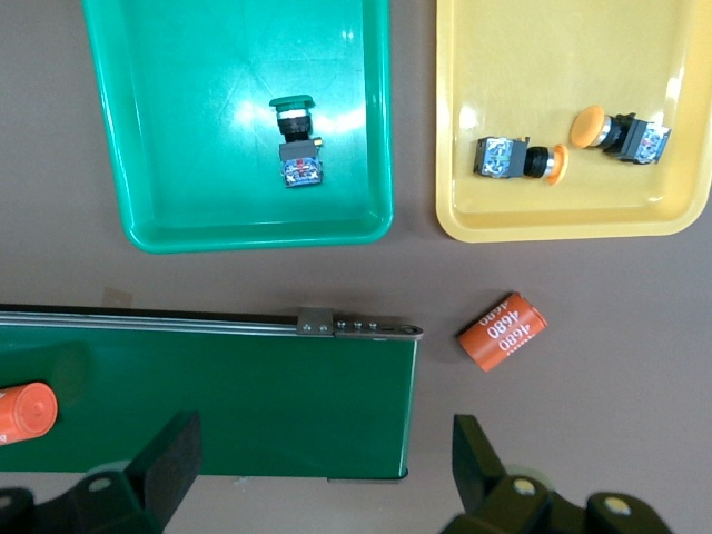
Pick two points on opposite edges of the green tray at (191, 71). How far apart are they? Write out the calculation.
Physical span ≈ 24.9 cm
Edge pixels: (106, 126), (390, 121)
Apparent span = √((390 - 106)² + (126 - 121)²) = 284 px
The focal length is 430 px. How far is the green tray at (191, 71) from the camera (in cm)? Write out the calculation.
Depth = focal length × physical span / apparent span = 430 × 24.9 / 284 = 37.7 cm
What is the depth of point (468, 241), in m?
0.412
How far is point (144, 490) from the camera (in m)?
0.112
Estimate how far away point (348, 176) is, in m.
0.417
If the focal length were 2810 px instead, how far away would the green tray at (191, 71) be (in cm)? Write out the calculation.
Depth = focal length × physical span / apparent span = 2810 × 24.9 / 284 = 246.4 cm
